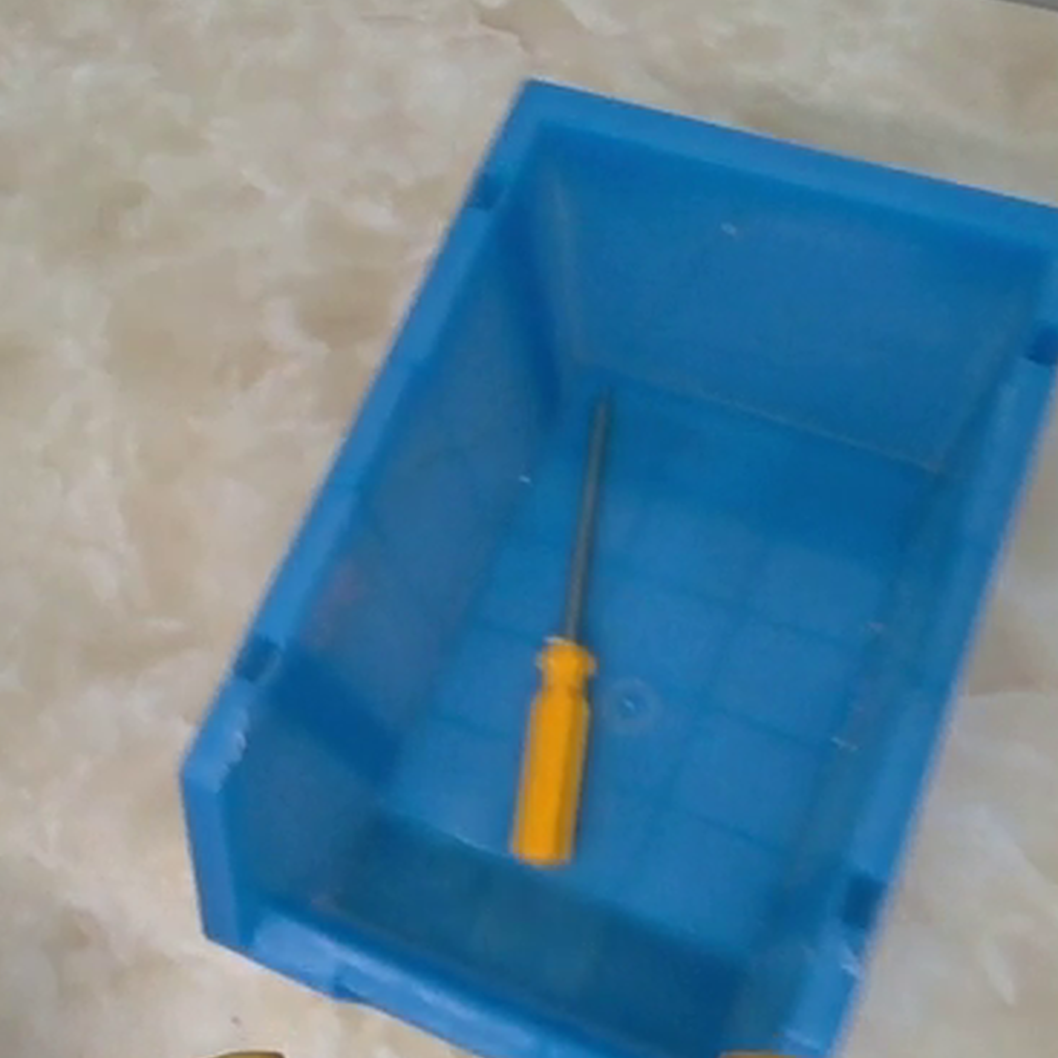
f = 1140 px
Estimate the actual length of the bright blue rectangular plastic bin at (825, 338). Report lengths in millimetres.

241 millimetres or so.

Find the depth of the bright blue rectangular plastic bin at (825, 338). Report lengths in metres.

It's roughly 0.327 metres from the lens.

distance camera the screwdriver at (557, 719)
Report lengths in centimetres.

34.4 centimetres, roughly.

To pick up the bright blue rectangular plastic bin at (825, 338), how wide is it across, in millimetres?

Around 150 millimetres across.

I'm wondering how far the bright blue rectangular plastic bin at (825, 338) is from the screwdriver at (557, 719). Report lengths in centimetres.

approx 13.6 centimetres

